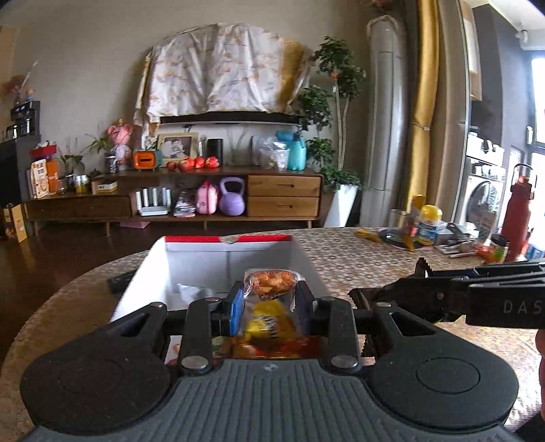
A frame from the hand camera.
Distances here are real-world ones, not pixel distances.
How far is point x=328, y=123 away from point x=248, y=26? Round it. 93 centimetres
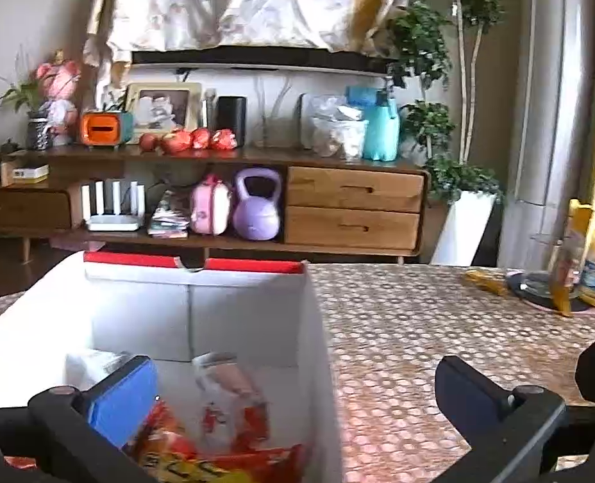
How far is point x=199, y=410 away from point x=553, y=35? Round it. 173 centimetres
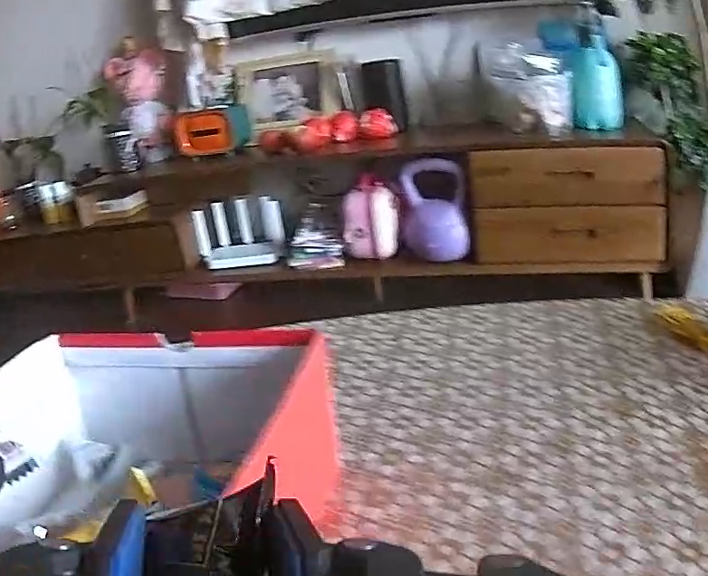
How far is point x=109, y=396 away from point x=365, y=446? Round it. 19 centimetres
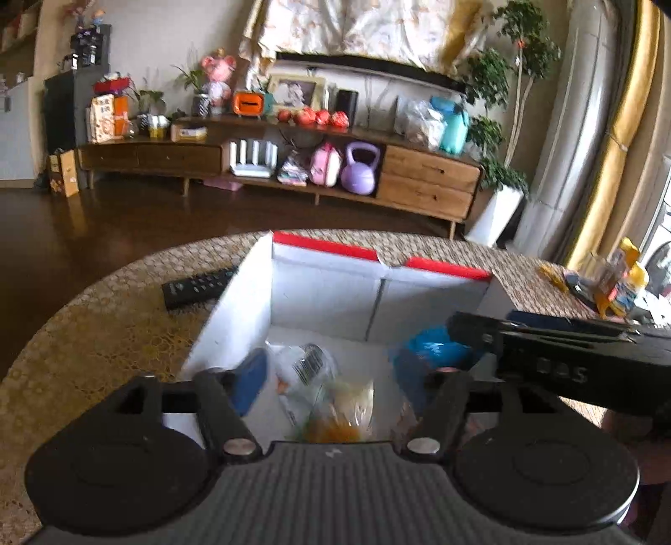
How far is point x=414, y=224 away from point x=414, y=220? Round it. 4 centimetres
